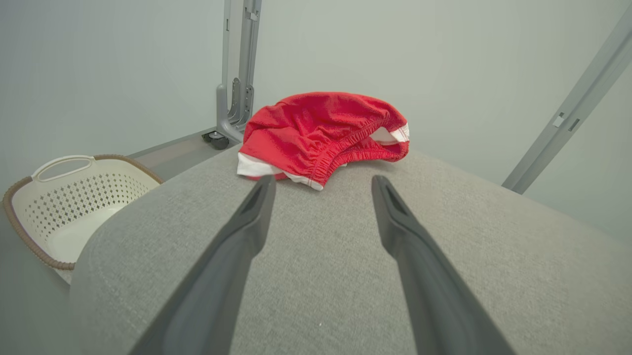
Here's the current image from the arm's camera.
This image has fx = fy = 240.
Prompt: Horizontal direction for moving the basket seen at (69,207) to the garment seen at (321,133)? (left/right)
Options: right | left
Response: right

Prompt: Along the camera's depth axis, is the garment seen at (321,133) closer or farther than the basket seen at (69,207)?
Options: closer | farther
Response: closer

Prompt: Is the garment seen at (321,133) skinnier than 20 cm?
Options: Yes | No
Response: Yes

Prompt: From the garment seen at (321,133), which vertical direction in the image leads to the basket seen at (69,207)? Say up or down.
Options: down | up
Response: down

